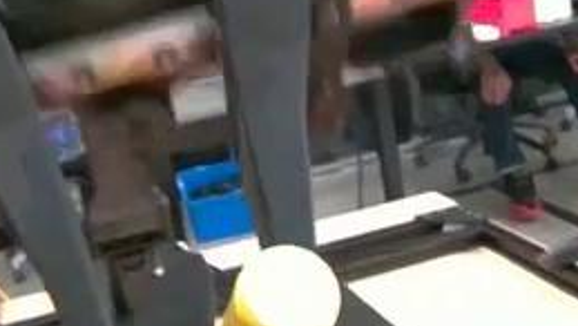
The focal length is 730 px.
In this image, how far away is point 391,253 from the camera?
796 millimetres

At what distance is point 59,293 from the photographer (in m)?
0.126

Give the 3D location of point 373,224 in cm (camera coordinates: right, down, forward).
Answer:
(9.6, 7.3, 88.7)

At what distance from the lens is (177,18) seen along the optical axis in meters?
0.175

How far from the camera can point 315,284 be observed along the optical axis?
84 mm

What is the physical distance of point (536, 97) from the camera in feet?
12.132

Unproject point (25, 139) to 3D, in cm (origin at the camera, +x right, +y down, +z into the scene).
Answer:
(-5.3, -0.5, 13.9)

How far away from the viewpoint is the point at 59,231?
13.1cm

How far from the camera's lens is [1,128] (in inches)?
5.46

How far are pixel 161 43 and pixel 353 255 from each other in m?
0.653

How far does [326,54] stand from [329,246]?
0.659 m

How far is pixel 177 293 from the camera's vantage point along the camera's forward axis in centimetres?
8.7

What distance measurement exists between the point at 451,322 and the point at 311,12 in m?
0.546

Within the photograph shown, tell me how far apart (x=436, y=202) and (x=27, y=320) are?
0.505 meters

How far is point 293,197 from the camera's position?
140 millimetres

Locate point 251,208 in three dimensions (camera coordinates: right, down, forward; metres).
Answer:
(-0.008, 0.009, 0.143)
